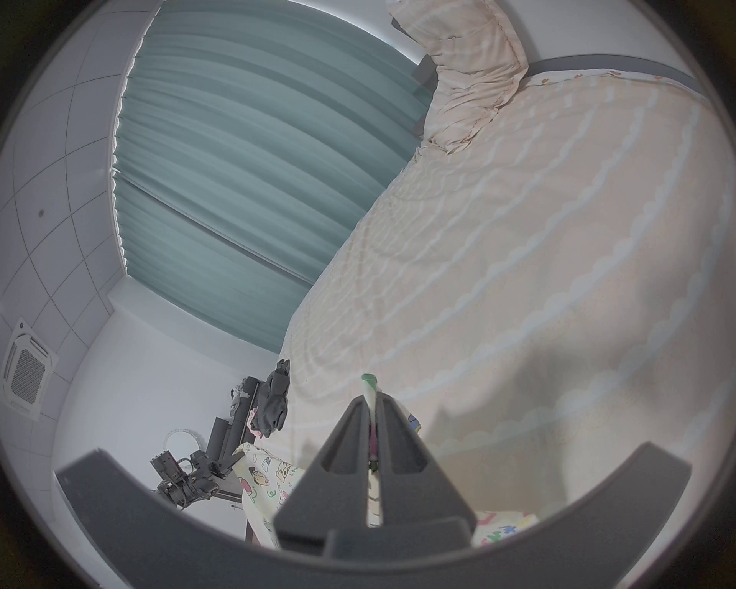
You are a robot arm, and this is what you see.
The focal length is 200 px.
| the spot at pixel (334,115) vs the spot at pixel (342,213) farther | The spot at pixel (342,213) |
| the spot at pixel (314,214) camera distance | 1.3 m |
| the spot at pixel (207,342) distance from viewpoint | 2.1 m |
